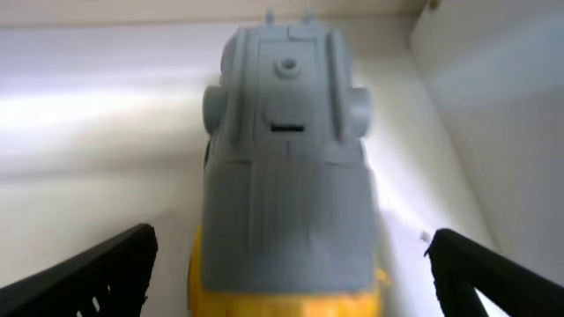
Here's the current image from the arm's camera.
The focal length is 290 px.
**Question:** From the camera, how far is point 170,205? Reply in plain English.
**Answer:** The z-distance from the camera to point 170,205 is 0.126 m.

**Question:** does point 260,80 sit closer to the lens than point 472,154 does
**Answer:** yes

**Question:** I want to know how far point 373,33 is from the camera. Reply in plain English.
**Answer:** Point 373,33 has a depth from the camera of 0.183 m.

**Question:** What's the distance from my viewpoint to point 480,261? Reply in plain English.
**Answer:** Measured from the camera, point 480,261 is 0.076 m away.

**Question:** What is the distance between the camera and point 482,185? Reply in plain English.
**Answer:** Seen from the camera, point 482,185 lies at a depth of 0.125 m.

**Question:** What's the distance from my viewpoint to point 527,224? Reply in plain English.
**Answer:** Point 527,224 is at a depth of 0.105 m.

**Question:** Between point 527,224 and point 260,80, how far is it? Reply in plain English.
**Answer:** The real-world distance between point 260,80 and point 527,224 is approximately 0.112 m.

